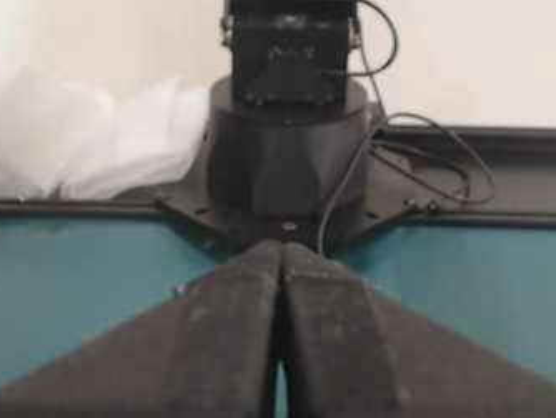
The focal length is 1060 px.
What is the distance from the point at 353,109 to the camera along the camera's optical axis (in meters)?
0.70

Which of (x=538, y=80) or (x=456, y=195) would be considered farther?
(x=538, y=80)

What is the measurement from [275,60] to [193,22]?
45.6cm

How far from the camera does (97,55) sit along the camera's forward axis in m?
1.15

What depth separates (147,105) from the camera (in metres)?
0.87

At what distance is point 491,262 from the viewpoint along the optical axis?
2.283ft

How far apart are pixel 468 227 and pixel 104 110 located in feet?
1.02

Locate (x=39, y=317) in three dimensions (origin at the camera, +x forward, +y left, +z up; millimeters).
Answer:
(638, 145, -66)

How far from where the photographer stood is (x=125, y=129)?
844 mm

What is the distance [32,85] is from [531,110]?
0.57m

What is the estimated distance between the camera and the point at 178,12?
1.12 metres

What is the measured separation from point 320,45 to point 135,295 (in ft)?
0.65

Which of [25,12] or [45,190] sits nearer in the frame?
[45,190]

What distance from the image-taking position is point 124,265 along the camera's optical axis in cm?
69.0

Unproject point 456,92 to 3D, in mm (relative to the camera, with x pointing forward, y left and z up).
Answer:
(1158, -195, 127)

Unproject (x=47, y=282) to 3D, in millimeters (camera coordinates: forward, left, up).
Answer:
(670, 147, -47)

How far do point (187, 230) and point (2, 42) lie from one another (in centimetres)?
52.9

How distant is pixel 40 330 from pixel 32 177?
187 mm

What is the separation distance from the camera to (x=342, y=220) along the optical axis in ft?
2.35

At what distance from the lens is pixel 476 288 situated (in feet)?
2.20
